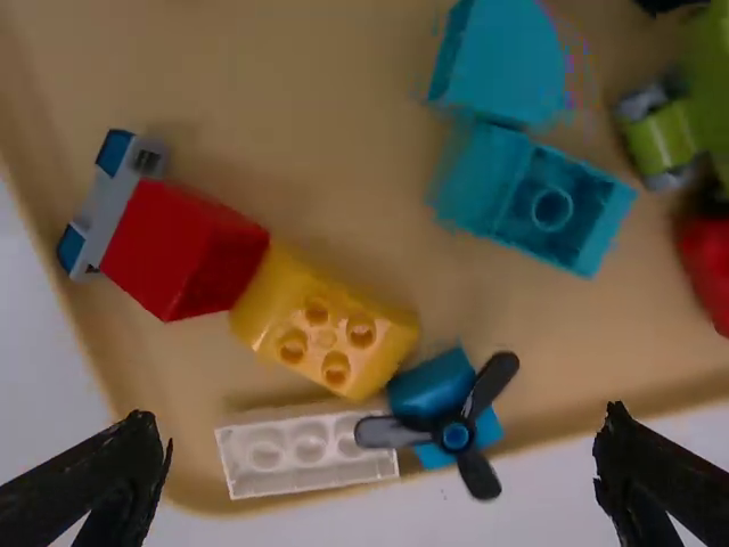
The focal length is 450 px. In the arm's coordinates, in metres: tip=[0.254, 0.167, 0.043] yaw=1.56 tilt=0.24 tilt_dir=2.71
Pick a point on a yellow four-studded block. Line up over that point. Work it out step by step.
Yellow four-studded block: at (325, 331)
Spot straight below the gripper: (360, 343)
Gap right in the image ≈ -0.012 m
Gap up in the image ≈ 0.005 m
Image right, in the arm's axes = (cos(yaw), sin(yaw)) = (cos(1.56), sin(1.56)) = (0.011, 1.000)
Image up, in the arm's axes = (-sin(yaw), cos(yaw)) = (-1.000, 0.011)
Move = gap right · image right + gap up · image up = -0.012 · (0.011, 1.000) + 0.005 · (-1.000, 0.011) = (-0.005, -0.012) m
Target = tip + move = (0.254, 0.167) + (-0.005, -0.012) = (0.249, 0.155) m
Distance to move = √((-0.005)² + (-0.012)²) = 0.013 m
Lined up already (within 0.02 m)? 0.013 < 0.02, so yes
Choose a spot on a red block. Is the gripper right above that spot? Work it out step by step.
Red block: at (183, 252)
Spot straight below the gripper: (360, 343)
Gap right in the image ≈ -0.050 m
Gap up in the image ≈ 0.033 m
Image right, in the arm's axes = (cos(yaw), sin(yaw)) = (cos(1.56), sin(1.56)) = (0.011, 1.000)
Image up, in the arm's axes = (-sin(yaw), cos(yaw)) = (-1.000, 0.011)
Move = gap right · image right + gap up · image up = -0.050 · (0.011, 1.000) + 0.033 · (-1.000, 0.011) = (-0.034, -0.050) m
Target = tip + move = (0.254, 0.167) + (-0.034, -0.050) = (0.220, 0.117) m
Distance to move = √((-0.034)² + (-0.050)²) = 0.060 m
Lined up (within 0.02 m)? 0.060 ≥ 0.02, so no
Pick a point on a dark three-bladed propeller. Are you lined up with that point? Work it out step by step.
Dark three-bladed propeller: at (455, 433)
Spot straight below the gripper: (360, 343)
Gap right in the image ≈ 0.031 m
Gap up in the image ≈ -0.033 m
Image right, in the arm's axes = (cos(yaw), sin(yaw)) = (cos(1.56), sin(1.56)) = (0.011, 1.000)
Image up, in the arm's axes = (-sin(yaw), cos(yaw)) = (-1.000, 0.011)
Move = gap right · image right + gap up · image up = 0.031 · (0.011, 1.000) + (-0.033) · (-1.000, 0.011) = (0.033, 0.031) m
Target = tip + move = (0.254, 0.167) + (0.033, 0.031) = (0.287, 0.198) m
Distance to move = √(0.033² + 0.031²) = 0.045 m
Lined up (within 0.02 m)? 0.045 ≥ 0.02, so no
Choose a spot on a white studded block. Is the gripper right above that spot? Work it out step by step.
White studded block: at (302, 455)
Spot straight below the gripper: (360, 343)
Gap right in the image ≈ -0.022 m
Gap up in the image ≈ -0.050 m
Image right, in the arm's axes = (cos(yaw), sin(yaw)) = (cos(1.56), sin(1.56)) = (0.011, 1.000)
Image up, in the arm's axes = (-sin(yaw), cos(yaw)) = (-1.000, 0.011)
Move = gap right · image right + gap up · image up = -0.022 · (0.011, 1.000) + (-0.050) · (-1.000, 0.011) = (0.050, -0.023) m
Target = tip + move = (0.254, 0.167) + (0.050, -0.023) = (0.304, 0.144) m
Distance to move = √(0.050² + (-0.023)²) = 0.055 m
Lined up (within 0.02 m)? 0.055 ≥ 0.02, so no
